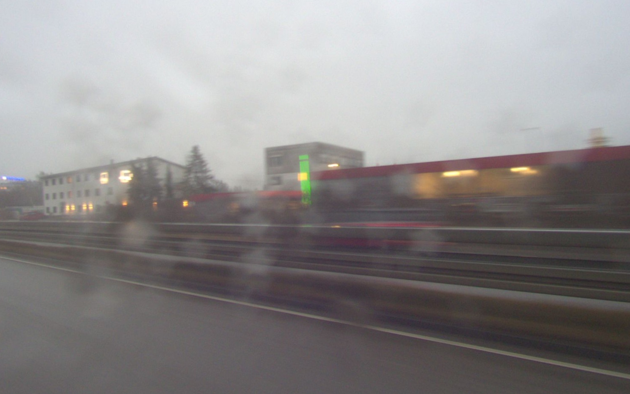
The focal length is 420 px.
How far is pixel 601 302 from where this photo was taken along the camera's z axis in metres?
4.84

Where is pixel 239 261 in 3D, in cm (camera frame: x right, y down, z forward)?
(-149, 125, 825)

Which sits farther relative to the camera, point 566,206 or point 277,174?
point 277,174

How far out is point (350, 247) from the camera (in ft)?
24.4

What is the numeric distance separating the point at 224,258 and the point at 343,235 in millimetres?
2796

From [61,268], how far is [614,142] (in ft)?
121

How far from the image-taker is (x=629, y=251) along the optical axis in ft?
16.1

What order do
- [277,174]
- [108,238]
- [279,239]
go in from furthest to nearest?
[277,174], [108,238], [279,239]

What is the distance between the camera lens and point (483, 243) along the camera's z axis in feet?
18.8

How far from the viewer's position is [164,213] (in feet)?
117

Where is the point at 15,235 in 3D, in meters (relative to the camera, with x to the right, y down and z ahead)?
(-12.28, 1.52, 16.39)

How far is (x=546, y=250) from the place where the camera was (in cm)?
545

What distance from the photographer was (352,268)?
22.3ft

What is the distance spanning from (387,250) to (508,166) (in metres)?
33.7

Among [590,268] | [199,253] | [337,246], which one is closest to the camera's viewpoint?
[590,268]

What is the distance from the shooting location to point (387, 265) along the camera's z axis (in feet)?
21.2

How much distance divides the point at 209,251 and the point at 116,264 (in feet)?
13.3

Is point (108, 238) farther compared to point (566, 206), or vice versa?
point (566, 206)

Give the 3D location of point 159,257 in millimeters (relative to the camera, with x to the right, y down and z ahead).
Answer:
(-4264, 1622, 11233)

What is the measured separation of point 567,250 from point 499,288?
0.86m

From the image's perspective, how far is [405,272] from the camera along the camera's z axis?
20.7ft

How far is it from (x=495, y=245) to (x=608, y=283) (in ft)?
4.01
